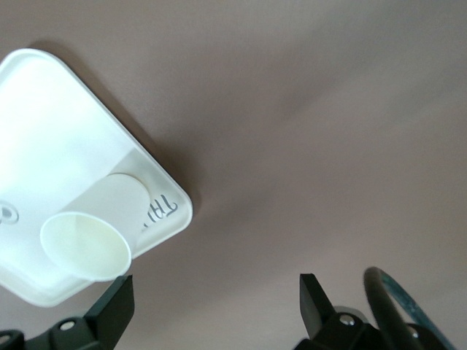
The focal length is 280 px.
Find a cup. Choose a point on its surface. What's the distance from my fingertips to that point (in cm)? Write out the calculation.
Where the fingertips would meet: at (216, 278), depth ≈ 16.4 cm
Cup: at (83, 246), depth ≈ 26.5 cm
Forward = object depth - fingertip depth = 26.5 - 16.4 = 10.1 cm
Right of the fingertips ≈ -13.3 cm
Down from the fingertips ≈ 0.6 cm
Straight-line distance = √(forward² + right² + down²) = √(10.1² + (-13.3)² + 0.6²) = 16.7 cm
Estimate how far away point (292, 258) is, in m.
0.335
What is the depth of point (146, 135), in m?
0.273
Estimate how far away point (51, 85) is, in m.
0.253
